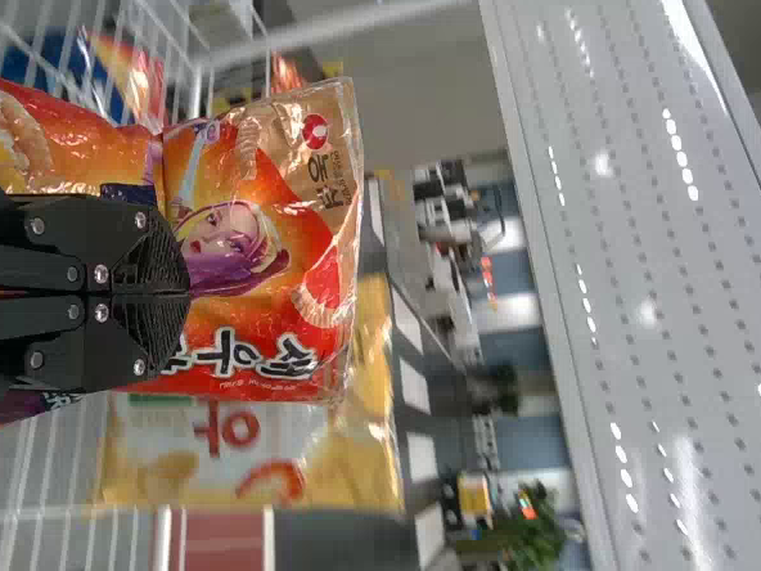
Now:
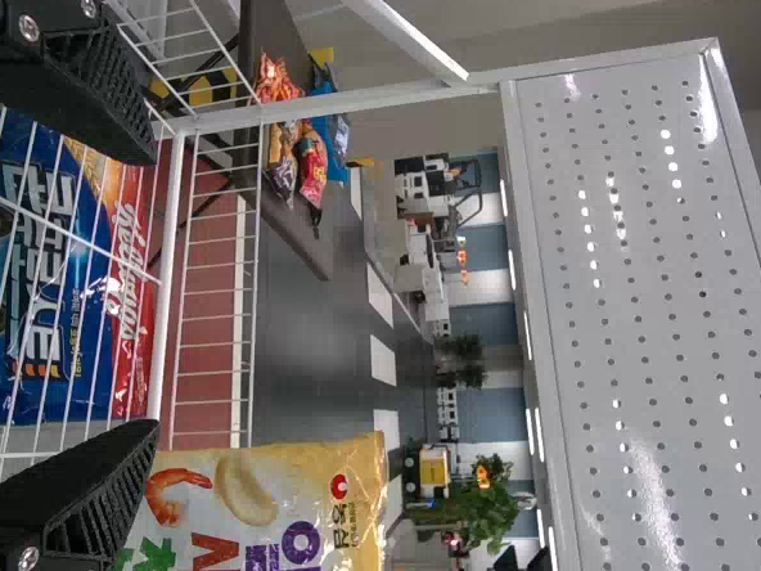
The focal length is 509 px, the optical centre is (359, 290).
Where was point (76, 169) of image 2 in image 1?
[109, 81]
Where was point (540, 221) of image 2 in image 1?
[518, 91]
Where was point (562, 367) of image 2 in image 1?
[546, 205]
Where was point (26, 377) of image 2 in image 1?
hidden
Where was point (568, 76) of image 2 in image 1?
out of view
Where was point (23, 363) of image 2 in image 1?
hidden
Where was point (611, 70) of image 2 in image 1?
out of view
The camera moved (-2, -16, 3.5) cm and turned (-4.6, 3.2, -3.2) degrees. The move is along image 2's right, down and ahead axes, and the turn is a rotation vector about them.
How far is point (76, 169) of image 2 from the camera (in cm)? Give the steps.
Same point in image 1: (109, 81)
Lens distortion: small
Corrected for the turn = (109, 81) rotated by (4.6, -3.2, 3.2) degrees = (76, 9)
Parallax in y = 9 - 169 = -160 px
Pixels from centre = 9 - 290 = -281 px
Depth = (focal length · move down - pixels from centre · move ahead) / parallax = (509 · (-16) - (-281) · 3.5) / (-160) = (-8144 - (-983.5)) / (-160) = -7160.5 / (-160) = 44.8 cm
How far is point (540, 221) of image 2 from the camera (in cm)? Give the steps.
Same point in image 1: (518, 91)
Lens distortion: small
Corrected for the turn = (518, 91) rotated by (4.6, -3.2, 3.2) degrees = (504, 55)
Parallax in y = 55 - 221 = -166 px
Pixels from centre = 55 - 290 = -235 px
Depth = (focal length · move down - pixels from centre · move ahead) / parallax = (509 · (-16) - (-235) · 3.5) / (-166) = (-8144 - (-822.5)) / (-166) = -7321.5 / (-166) = 44.1 cm
